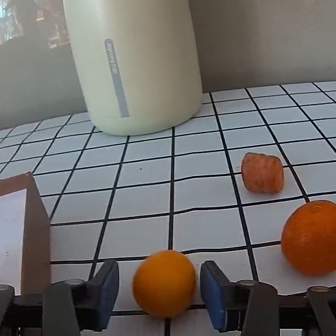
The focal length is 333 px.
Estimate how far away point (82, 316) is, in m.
0.099
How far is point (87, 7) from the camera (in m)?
0.280
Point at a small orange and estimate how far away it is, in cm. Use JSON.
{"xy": [164, 283], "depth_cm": 14.2}
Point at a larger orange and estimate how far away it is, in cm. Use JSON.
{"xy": [316, 237], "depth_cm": 15.1}
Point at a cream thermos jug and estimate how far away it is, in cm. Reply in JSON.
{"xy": [132, 29], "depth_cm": 28.6}
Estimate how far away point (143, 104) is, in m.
0.324
